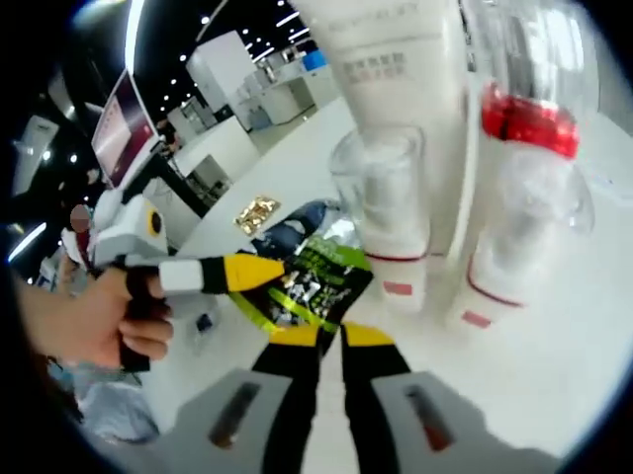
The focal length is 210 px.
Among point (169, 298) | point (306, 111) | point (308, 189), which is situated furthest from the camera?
point (306, 111)

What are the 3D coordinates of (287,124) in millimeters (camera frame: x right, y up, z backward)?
(-768, 1965, -3385)

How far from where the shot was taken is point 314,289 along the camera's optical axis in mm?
161

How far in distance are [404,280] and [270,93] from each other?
13.307ft

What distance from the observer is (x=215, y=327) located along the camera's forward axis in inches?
7.38

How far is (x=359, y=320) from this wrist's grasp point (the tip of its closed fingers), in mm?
23

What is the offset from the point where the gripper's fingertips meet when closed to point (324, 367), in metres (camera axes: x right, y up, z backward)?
(-0.015, -0.045, -0.001)

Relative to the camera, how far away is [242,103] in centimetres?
353.8

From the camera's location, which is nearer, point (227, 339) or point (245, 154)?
point (227, 339)

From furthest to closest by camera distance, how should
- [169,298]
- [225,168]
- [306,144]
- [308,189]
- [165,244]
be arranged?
[225,168] > [306,144] > [308,189] > [165,244] > [169,298]

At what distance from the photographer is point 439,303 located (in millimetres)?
128

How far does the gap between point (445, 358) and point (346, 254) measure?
0.117 m

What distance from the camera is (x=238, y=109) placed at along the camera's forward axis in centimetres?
354.6

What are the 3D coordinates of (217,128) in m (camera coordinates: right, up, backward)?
(-1.053, 0.970, -1.563)

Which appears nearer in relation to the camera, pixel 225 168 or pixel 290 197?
pixel 290 197

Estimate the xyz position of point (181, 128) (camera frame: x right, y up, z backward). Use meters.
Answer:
(-3.750, 2.620, -3.770)

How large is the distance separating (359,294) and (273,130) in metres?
4.024

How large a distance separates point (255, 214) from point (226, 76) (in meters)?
4.690

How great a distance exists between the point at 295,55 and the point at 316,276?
538.2 centimetres

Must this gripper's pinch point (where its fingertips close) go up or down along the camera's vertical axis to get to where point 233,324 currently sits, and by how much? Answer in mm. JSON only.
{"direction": "down", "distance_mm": 40}

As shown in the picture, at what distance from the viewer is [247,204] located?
12.42 inches

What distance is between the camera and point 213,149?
1572mm

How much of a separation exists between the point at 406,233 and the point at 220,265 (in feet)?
0.418

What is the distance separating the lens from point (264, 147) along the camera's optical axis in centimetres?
298.7

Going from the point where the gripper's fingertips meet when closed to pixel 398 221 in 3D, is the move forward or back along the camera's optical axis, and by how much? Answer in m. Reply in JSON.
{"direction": "back", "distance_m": 0.063}

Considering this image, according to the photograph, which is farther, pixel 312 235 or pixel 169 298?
pixel 312 235

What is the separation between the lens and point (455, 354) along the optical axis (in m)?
0.101
